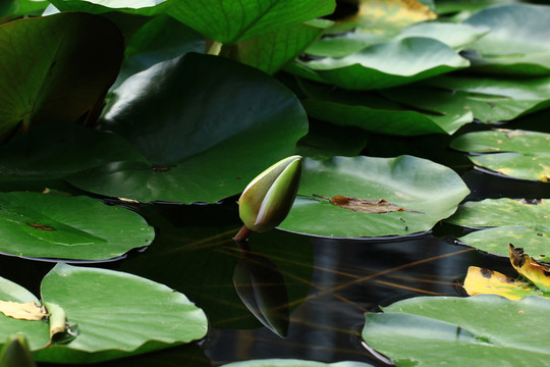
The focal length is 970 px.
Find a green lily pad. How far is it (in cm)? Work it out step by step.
Location: (198, 130)
Edges: (69, 179), (297, 100)
Size in pixels = sqrt((297 - 69)^2 + (179 - 100)^2) = 241 px
Physical size: about 19.6 cm
Depth = focal length * physical size / size in pixels = 970 * 19.6 / 241 = 78.9 cm
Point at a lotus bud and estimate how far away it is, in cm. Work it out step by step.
Location: (269, 197)
Edges: (238, 240), (298, 156)
Size in pixels = sqrt((298 - 238)^2 + (240 - 156)^2) = 103 px
Physical size: about 6.7 cm
Depth = focal length * physical size / size in pixels = 970 * 6.7 / 103 = 63.1 cm
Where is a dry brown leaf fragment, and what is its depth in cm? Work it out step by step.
Location: (365, 205)
Edges: (314, 195), (419, 212)
Size in pixels = sqrt((419 - 314)^2 + (212 - 195)^2) = 106 px
Physical size: about 7.8 cm
Depth = focal length * physical size / size in pixels = 970 * 7.8 / 106 = 71.4 cm
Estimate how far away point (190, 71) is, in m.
0.812
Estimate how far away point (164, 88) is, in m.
0.808
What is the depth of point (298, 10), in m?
0.771
